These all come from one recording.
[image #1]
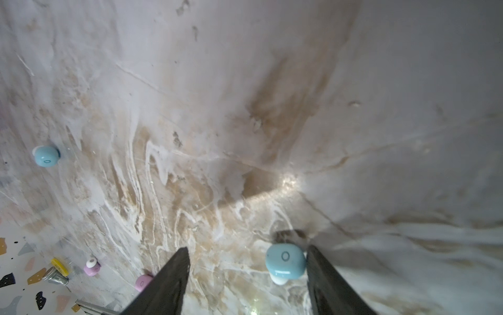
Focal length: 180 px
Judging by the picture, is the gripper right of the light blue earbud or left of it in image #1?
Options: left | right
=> right
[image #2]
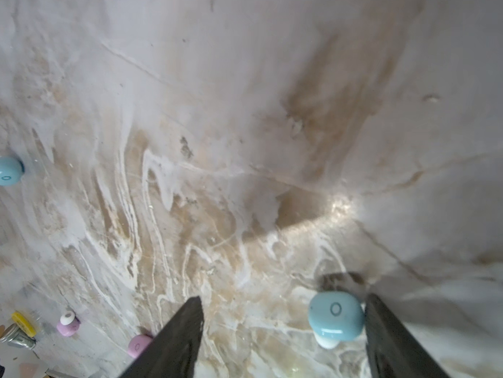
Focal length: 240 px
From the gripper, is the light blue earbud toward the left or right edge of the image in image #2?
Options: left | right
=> left
